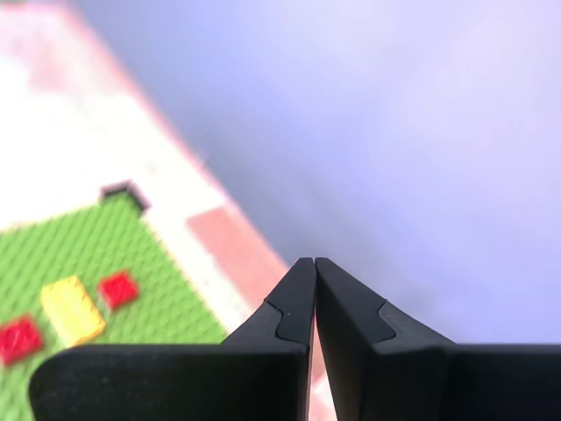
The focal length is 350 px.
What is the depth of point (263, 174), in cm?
120.6
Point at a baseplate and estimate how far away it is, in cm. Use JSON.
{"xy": [106, 246], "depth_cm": 42.4}
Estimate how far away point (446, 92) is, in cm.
76.2
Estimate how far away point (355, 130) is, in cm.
93.5
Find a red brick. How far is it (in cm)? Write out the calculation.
Position in the image: (17, 337)
Edges: (9, 323), (26, 357)
Apparent span = sqrt((26 - 9)**2 + (357 - 323)**2) = 38 px
True span ~ 3.6 cm
Distance = focal length * true span / apparent span = 350 * 3.6 / 38 = 33.2 cm
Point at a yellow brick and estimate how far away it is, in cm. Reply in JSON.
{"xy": [73, 309], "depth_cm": 34.8}
